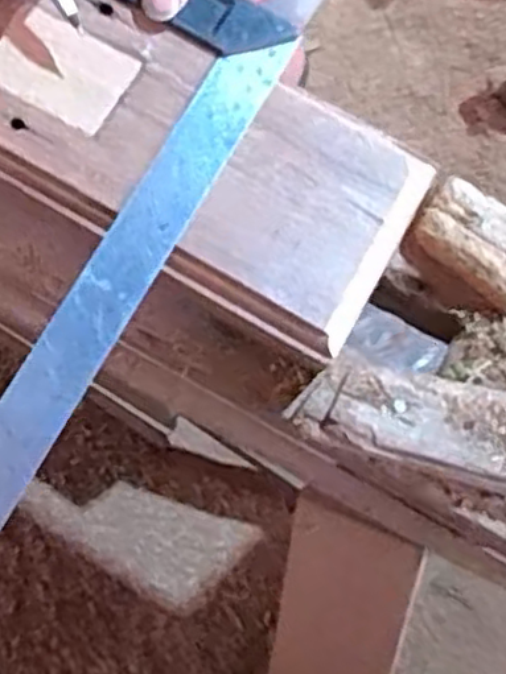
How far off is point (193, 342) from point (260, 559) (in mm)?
588

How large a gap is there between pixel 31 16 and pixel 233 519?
67.9 centimetres

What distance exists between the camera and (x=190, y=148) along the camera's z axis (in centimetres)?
35.6

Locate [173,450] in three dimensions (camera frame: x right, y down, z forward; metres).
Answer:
(-0.087, 0.121, 0.968)

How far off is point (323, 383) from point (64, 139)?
5.94 inches

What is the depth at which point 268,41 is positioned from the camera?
36.0cm

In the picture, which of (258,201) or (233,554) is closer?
(258,201)

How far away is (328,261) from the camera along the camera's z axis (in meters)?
0.354

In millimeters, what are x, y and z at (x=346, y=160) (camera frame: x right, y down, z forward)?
(39, -74, 360)

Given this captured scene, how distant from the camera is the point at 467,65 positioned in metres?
1.140

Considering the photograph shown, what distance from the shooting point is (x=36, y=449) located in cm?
33.5

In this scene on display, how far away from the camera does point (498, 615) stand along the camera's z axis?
2.954 ft

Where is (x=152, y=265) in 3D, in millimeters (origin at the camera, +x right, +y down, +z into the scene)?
(-40, -29, 348)

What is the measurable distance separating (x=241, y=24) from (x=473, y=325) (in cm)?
16.9

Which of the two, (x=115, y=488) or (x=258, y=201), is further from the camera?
(x=115, y=488)

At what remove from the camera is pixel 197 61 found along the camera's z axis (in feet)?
1.186

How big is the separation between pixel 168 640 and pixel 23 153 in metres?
0.625

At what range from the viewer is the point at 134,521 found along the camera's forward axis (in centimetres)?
90.5

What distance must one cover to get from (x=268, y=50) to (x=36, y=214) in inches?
5.17

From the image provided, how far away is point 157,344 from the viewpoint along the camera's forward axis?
1.319ft
